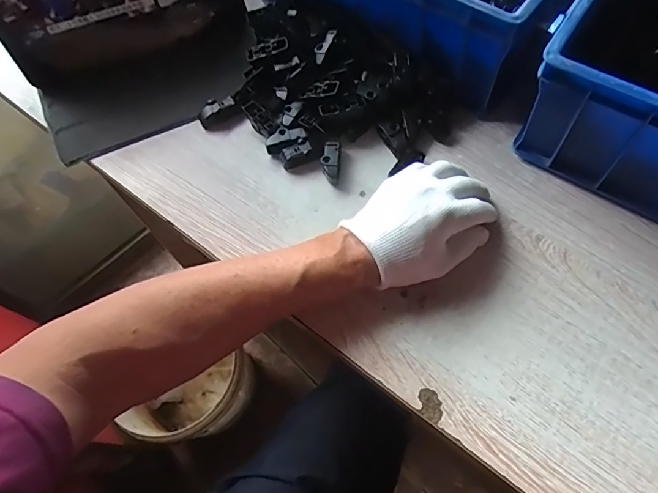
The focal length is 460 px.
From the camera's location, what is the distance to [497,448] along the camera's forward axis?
13.90 inches

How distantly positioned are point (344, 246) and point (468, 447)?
18.8 centimetres

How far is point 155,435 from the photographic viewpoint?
2.931 ft

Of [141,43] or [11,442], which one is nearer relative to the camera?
[11,442]

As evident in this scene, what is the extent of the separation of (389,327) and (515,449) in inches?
5.44

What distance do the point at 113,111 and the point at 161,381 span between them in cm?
36.7

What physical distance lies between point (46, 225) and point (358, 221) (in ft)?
3.80

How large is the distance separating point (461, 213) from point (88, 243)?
1242 millimetres

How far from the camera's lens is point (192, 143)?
20.32 inches

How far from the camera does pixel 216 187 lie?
0.48m

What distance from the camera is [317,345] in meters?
1.17

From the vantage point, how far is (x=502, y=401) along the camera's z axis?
367mm

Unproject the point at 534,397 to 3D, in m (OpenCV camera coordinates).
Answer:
(0.169, 0.124, 0.366)

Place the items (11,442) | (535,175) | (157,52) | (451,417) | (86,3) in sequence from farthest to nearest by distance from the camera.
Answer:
1. (157,52)
2. (86,3)
3. (535,175)
4. (451,417)
5. (11,442)

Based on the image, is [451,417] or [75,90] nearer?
[451,417]

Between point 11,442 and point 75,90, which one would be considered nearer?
point 11,442

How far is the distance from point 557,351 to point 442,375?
0.333 feet

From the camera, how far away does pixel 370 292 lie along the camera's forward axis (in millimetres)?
408

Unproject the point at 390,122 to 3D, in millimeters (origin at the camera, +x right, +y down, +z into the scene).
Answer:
(65, -130, 481)

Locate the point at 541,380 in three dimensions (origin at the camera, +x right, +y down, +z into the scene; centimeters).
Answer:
(17.7, 11.1, 37.2)

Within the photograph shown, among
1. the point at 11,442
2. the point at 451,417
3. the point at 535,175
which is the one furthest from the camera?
the point at 535,175

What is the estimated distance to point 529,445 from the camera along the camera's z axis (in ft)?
1.15

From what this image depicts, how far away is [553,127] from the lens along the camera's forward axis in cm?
41.0
